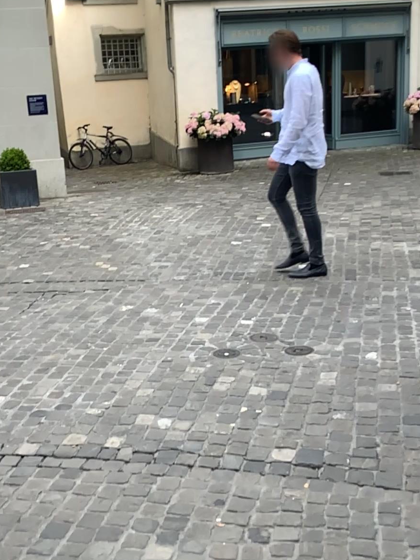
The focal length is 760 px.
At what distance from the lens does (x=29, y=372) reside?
4352mm

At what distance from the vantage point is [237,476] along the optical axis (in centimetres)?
319

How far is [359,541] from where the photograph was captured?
2.70 m

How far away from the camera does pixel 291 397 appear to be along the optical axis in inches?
153

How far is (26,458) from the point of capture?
134 inches

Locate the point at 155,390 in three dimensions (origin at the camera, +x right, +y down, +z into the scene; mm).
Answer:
(-293, 592, 4060)

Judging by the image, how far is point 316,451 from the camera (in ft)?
11.0

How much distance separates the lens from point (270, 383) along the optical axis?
4.07 m

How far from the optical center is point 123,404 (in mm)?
3910

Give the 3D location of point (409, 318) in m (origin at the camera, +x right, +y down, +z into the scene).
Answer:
(1.26, 0.25, 4.88)

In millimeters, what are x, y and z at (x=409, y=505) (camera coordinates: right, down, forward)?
(748, 847, 2908)

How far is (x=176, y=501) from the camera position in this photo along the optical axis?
3.01m
